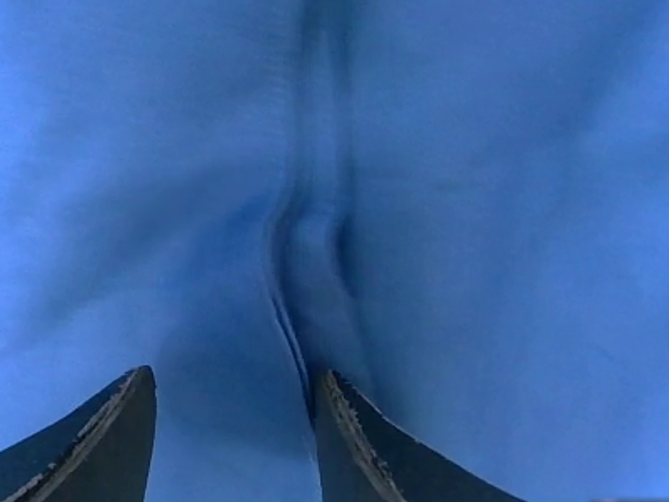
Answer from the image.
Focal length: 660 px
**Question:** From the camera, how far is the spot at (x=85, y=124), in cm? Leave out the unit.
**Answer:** 12.8

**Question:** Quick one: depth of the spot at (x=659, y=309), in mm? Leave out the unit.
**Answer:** 196

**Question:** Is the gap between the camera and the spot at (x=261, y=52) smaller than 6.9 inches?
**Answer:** Yes

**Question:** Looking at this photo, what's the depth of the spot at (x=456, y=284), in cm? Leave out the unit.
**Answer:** 16.2

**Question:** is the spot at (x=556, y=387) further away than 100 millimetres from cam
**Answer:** Yes

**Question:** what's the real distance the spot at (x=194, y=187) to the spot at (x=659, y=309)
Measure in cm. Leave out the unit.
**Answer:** 13.8

